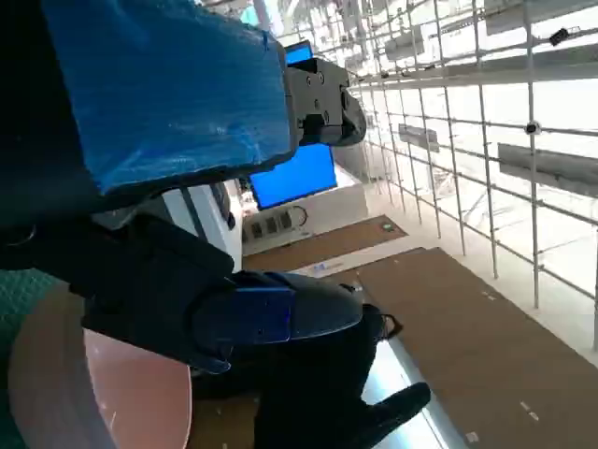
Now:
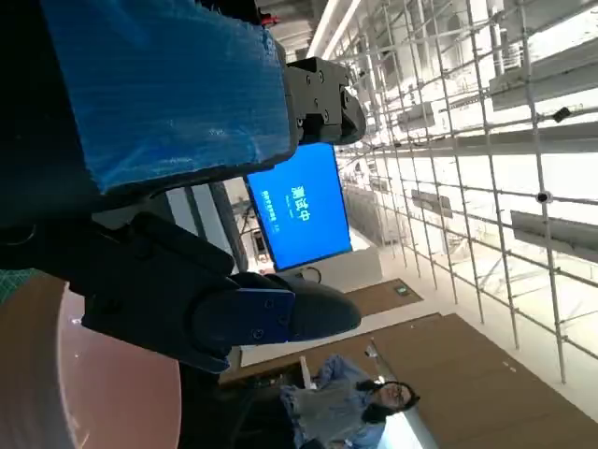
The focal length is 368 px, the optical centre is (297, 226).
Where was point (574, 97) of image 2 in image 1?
[573, 17]
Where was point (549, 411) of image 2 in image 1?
[522, 333]
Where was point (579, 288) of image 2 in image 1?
[560, 219]
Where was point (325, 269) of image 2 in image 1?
[311, 208]
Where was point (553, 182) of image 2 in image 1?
[544, 113]
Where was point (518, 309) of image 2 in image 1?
[499, 241]
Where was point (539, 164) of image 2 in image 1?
[531, 93]
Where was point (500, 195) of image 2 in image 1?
[488, 128]
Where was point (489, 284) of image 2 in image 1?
[472, 218]
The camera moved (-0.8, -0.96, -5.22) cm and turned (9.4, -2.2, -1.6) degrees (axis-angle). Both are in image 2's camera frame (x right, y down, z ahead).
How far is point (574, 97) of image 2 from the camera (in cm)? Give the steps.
Same point in image 1: (573, 17)
Lens distortion: small
Without the rotation = (573, 17) rotated by (-9.4, 2.2, 1.6) degrees = (579, 93)
Parallax in x = 579 - 574 = 5 px, too small to triangulate
Estimated depth ~ 250.8 cm
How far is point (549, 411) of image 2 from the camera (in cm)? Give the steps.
Same point in image 1: (522, 333)
Lens distortion: small
Without the rotation = (522, 333) rotated by (-9.4, 2.2, 1.6) degrees = (554, 414)
Parallax in x = 554 - 549 = 5 px, too small to triangulate
Estimated depth ~ 226.8 cm
